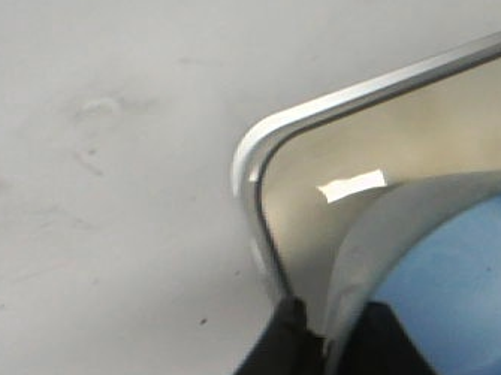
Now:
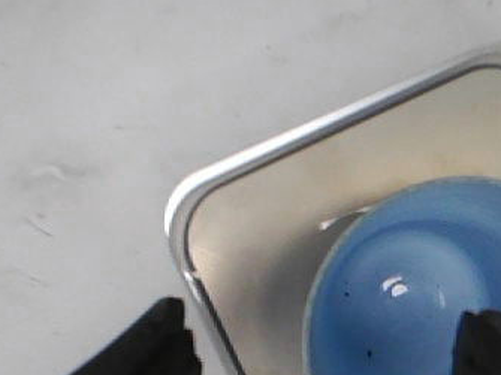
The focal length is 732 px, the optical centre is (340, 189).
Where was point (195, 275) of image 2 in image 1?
[265, 228]
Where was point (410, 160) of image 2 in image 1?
out of view
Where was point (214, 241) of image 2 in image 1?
[289, 191]
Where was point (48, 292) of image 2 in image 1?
[97, 235]
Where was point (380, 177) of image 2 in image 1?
[479, 134]
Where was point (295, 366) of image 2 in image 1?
hidden
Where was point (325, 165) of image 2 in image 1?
[419, 116]
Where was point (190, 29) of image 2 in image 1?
out of view
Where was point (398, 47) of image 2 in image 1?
out of view
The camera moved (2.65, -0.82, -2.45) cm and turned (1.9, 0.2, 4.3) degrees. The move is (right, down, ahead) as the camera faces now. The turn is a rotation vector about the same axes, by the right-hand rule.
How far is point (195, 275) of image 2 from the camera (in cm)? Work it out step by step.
Match in image 1: (265, 228)
Lens distortion: small
With the camera's turn undone = (265, 228) rotated by (-1.9, -0.2, -4.3) degrees = (266, 258)
Parallax in x = 266 − 195 = 71 px
Pixels from centre = 266 − 340 = -74 px
Depth = (focal length × move right − pixels from centre × move ahead) / parallax = (732 × 2.65 − (-74) × (-2.45)) / 71 = (1939.8 − 181.3) / 71 = 1758.5 / 71 = 24.8 cm
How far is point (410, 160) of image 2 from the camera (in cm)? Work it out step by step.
Match in image 1: out of view, so can't triangulate
Depth ≈ 24.7 cm
